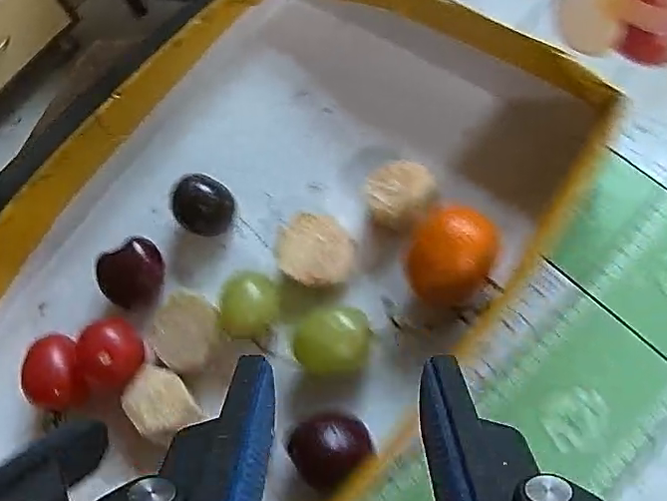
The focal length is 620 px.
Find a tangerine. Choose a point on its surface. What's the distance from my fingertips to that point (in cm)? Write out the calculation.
Where the fingertips would meet: at (340, 389), depth ≈ 12.9 cm
Tangerine: at (450, 260), depth ≈ 19.7 cm
Ahead = object depth - fingertip depth = 19.7 - 12.9 = 6.8 cm
Right of the fingertips ≈ 3.6 cm
Down from the fingertips ≈ -2.3 cm
Total distance = √(ahead² + right² + down²) = √(6.8² + 3.6² + (-2.3)²) = 8.0 cm
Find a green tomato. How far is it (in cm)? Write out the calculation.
Location: (333, 337)
Edge pixels: (293, 340), (371, 340)
Apparent size = 371 - 293 = 78 px
Physical size ≈ 2.7 cm
Distance from the camera = focal length × physical size / apparent size = 620 × 2.7 / 78 = 21.5 cm
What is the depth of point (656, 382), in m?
0.19
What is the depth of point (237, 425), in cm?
9.6
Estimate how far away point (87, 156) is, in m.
0.27
